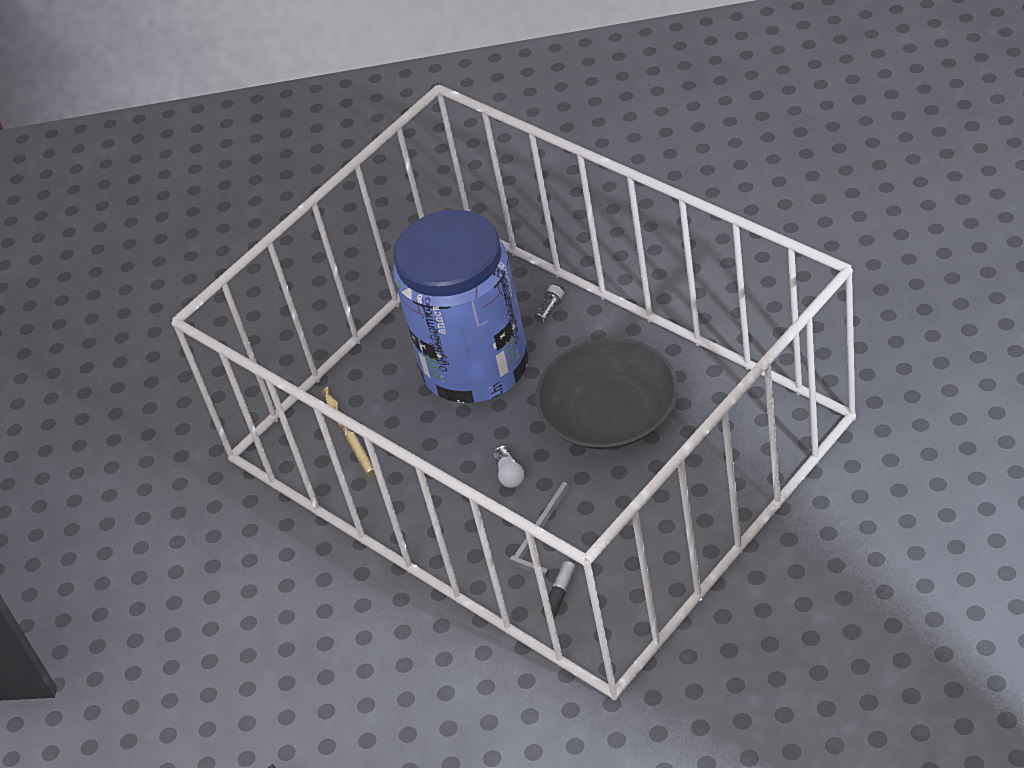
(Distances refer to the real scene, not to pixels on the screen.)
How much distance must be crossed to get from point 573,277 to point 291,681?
413 millimetres

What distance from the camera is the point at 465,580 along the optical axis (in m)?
1.364

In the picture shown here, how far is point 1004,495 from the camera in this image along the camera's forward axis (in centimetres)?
134.2

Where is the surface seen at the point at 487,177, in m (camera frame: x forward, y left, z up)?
(1.641, 0.021, 0.178)

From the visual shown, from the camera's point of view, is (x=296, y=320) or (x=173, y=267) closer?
(x=296, y=320)

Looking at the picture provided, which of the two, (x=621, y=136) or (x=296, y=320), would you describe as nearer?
(x=296, y=320)

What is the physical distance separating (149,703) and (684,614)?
38.0cm

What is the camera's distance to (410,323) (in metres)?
1.427

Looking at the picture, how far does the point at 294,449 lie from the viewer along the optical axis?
136.5 cm

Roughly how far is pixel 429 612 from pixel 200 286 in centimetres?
40.8

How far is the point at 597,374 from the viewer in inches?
57.67

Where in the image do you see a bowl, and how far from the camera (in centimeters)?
[606,393], 145.5 centimeters

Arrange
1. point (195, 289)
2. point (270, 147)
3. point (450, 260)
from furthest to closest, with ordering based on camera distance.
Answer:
point (270, 147) → point (195, 289) → point (450, 260)

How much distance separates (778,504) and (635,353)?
176 mm

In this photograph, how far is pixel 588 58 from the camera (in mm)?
1725

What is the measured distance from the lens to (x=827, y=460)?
1.386 meters

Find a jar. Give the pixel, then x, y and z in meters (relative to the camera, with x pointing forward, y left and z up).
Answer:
(460, 306), at (1.386, 0.038, 0.057)

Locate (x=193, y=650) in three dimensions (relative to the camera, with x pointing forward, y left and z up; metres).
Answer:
(1.360, 0.228, -0.191)

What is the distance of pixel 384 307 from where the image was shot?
1.546 metres
